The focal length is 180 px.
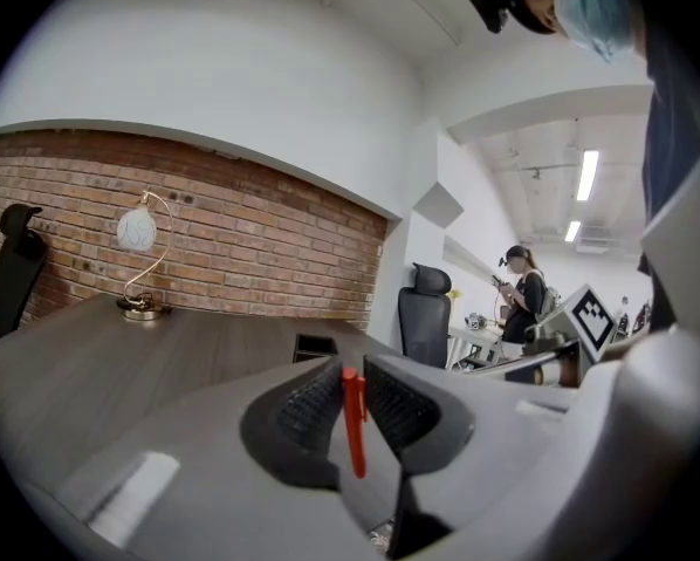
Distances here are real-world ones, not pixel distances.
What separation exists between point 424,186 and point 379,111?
22.24 inches

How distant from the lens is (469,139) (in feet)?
3.06

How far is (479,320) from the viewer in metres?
1.36

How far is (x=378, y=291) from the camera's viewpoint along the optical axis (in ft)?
3.50

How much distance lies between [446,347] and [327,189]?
1119 millimetres

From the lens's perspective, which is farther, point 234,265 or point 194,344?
point 234,265

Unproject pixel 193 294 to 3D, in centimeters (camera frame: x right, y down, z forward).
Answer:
(-62.1, 6.3, 56.1)

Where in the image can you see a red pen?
(351, 419)

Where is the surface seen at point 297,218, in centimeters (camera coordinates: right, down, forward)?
(-24.4, -29.2, 77.7)

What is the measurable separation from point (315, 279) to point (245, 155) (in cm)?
63.6

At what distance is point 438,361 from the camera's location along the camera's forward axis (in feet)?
2.99

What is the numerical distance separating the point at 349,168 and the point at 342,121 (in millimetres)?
270

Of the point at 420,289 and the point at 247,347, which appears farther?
the point at 420,289

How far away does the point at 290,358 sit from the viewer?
46.7 cm

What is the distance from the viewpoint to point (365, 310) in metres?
1.08

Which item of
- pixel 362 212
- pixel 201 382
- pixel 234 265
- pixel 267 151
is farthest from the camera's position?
pixel 362 212

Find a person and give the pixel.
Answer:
[523,285]

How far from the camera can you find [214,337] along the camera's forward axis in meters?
0.44

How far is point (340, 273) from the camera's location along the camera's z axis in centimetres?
94.3
